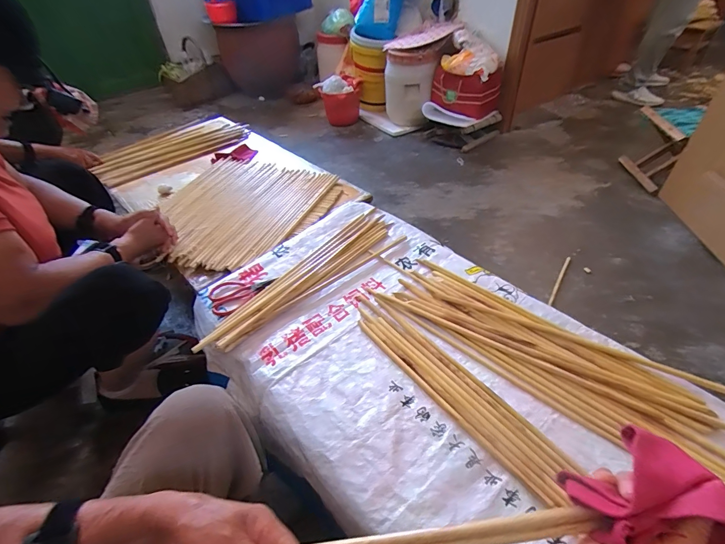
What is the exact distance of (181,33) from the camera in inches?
77.58

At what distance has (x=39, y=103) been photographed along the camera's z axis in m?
1.252

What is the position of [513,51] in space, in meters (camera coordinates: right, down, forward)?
(0.599, -0.873, 1.470)

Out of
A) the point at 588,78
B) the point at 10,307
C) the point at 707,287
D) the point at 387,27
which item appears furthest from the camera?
the point at 588,78

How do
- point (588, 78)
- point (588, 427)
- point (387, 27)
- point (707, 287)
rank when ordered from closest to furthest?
point (588, 427) < point (707, 287) < point (387, 27) < point (588, 78)

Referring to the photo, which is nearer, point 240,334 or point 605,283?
point 240,334

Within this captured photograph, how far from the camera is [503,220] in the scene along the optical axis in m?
1.292

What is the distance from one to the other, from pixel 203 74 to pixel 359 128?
1152 millimetres

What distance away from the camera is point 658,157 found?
1358mm

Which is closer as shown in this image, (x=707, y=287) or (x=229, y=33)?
(x=707, y=287)

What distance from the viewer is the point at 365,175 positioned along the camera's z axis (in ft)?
4.965

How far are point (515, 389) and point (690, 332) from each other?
0.689 metres

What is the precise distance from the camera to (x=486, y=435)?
0.501 m

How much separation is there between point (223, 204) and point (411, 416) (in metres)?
0.770

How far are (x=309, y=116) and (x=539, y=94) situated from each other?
3.708ft

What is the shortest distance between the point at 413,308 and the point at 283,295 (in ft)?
0.796

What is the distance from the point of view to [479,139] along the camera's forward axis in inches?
63.99

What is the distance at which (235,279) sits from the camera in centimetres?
75.1

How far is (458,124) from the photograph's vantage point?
62.23 inches

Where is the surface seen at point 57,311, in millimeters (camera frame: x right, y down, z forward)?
(-493, 63, 599)

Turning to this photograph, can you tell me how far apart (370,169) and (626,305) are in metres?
1.009

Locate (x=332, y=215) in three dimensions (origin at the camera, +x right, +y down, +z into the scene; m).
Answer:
(-0.073, -0.136, 0.895)

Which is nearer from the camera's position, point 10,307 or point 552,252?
point 10,307
